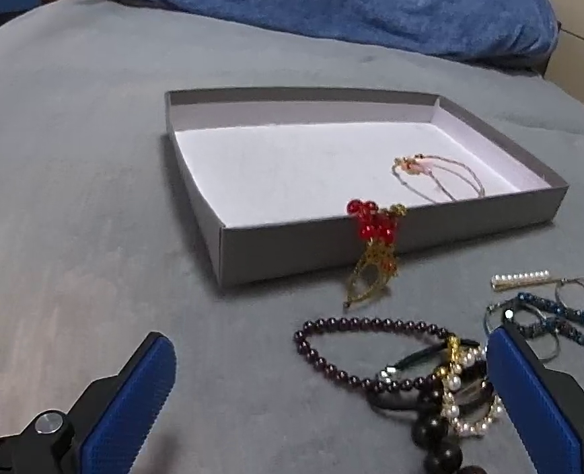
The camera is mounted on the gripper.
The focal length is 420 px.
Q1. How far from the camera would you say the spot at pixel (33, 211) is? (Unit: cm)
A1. It's 22.4 cm away.

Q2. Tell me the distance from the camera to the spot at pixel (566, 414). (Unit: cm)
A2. I'd say 6.5 cm.

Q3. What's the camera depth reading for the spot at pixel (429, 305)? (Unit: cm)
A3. About 21.4 cm from the camera.

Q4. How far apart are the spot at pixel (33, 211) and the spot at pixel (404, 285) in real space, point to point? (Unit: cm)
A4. 22.9 cm or so.

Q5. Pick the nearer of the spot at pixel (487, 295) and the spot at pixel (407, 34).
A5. The spot at pixel (487, 295) is the nearer one.

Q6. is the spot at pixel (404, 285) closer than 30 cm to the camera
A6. Yes.

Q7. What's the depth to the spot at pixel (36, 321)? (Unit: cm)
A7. Estimated at 16.5 cm.

